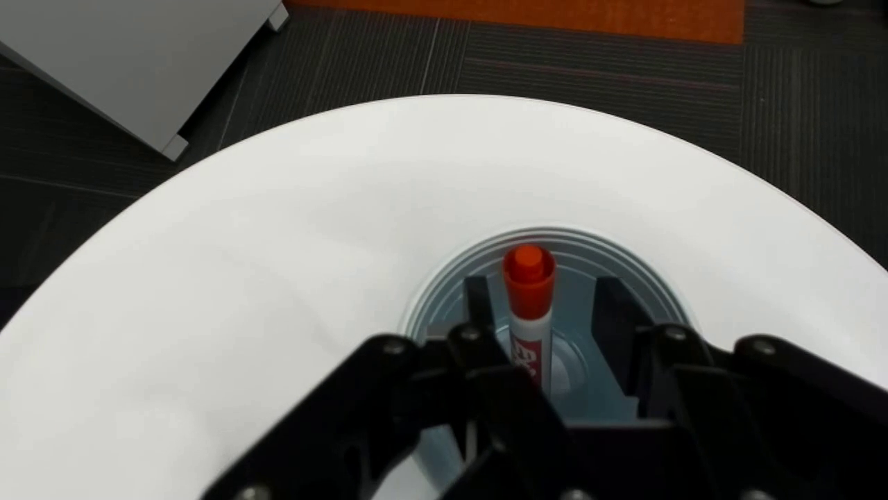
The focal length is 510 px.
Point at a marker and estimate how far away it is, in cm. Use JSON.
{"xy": [528, 262], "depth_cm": 16.9}
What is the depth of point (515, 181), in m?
0.299
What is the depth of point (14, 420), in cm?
28.7
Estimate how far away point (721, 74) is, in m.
1.092
